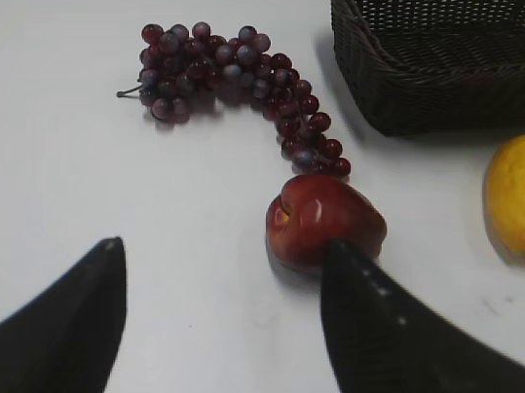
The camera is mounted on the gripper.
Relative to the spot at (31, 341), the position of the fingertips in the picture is higher.
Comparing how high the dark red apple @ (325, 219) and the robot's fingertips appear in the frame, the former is higher.
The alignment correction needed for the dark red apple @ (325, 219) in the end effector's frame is 7.2 centimetres to the right and 8.9 centimetres down.
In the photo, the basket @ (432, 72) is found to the right of the gripper.
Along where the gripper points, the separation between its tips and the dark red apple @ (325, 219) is 18.8 centimetres.
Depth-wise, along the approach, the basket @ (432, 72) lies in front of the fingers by 27.5 centimetres.
